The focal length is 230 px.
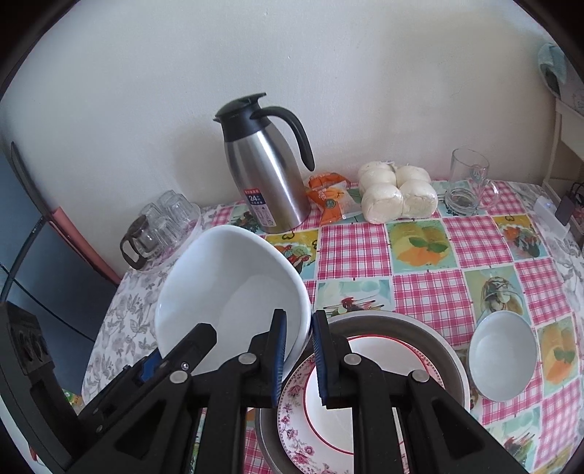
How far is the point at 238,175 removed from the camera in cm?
38.2

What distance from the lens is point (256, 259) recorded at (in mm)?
147

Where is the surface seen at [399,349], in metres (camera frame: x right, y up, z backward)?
(0.096, -0.087, -0.181)

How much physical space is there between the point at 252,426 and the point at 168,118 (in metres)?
0.69

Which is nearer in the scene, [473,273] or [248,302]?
[248,302]

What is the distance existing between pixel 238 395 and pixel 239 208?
558mm

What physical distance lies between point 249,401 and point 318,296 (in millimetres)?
286

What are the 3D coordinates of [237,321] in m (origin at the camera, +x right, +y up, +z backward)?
(-0.048, -0.052, -0.171)

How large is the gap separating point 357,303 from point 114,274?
5.542 feet

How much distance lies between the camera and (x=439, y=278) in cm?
29.9

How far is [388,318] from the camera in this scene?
231 millimetres

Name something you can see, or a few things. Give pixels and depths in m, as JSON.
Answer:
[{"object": "checked tablecloth", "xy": [430, 298], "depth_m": 0.284}]

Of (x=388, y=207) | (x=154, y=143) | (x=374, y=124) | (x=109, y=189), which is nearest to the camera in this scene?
(x=388, y=207)

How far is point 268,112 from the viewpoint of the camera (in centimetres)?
30.4

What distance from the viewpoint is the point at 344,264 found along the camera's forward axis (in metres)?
0.37

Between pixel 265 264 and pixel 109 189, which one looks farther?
pixel 109 189

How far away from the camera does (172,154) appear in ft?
1.72

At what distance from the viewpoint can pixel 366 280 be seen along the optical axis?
339 mm
